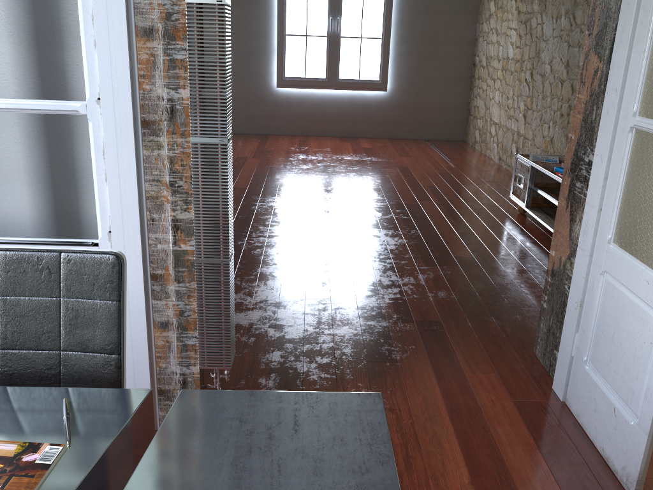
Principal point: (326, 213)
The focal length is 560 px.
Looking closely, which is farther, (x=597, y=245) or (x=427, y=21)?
(x=427, y=21)

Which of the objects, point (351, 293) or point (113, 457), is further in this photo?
point (351, 293)

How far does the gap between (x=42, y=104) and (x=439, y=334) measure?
2.03 m

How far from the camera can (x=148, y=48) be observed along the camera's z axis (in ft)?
5.46

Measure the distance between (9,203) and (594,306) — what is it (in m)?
2.25

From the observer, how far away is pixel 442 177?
6079 mm

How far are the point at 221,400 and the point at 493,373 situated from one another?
1666mm

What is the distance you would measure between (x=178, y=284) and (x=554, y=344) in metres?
1.64

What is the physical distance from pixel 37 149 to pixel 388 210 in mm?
3182

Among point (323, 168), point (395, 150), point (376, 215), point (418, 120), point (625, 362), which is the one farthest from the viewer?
point (418, 120)

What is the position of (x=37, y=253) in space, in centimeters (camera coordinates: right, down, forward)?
(-65, 9, 128)

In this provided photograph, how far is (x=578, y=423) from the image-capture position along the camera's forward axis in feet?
7.22

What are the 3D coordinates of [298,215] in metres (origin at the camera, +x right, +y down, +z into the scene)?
(-0.23, 0.02, 4.62)

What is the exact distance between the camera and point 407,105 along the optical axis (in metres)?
8.25

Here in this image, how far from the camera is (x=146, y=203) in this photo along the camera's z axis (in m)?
1.81

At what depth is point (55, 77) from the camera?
2032 mm

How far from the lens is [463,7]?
25.8 ft

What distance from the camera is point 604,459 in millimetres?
2003

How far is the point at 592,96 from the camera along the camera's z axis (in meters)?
2.20

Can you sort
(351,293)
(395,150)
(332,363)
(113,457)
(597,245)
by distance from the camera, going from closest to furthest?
(113,457), (597,245), (332,363), (351,293), (395,150)

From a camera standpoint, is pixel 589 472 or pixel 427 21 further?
pixel 427 21

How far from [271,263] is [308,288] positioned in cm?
43

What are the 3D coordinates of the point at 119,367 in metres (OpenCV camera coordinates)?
(-0.47, 0.35, 1.29)
